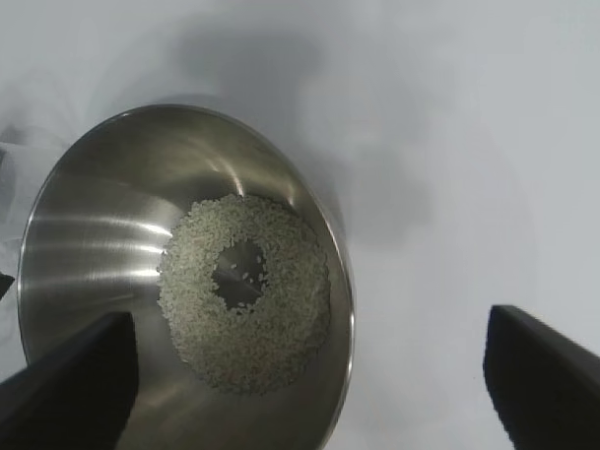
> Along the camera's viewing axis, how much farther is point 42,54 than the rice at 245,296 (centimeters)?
I'd say 7.2 cm.
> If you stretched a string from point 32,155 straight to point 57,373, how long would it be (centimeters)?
It's about 33.5 cm.
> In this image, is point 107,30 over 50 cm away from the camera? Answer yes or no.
No
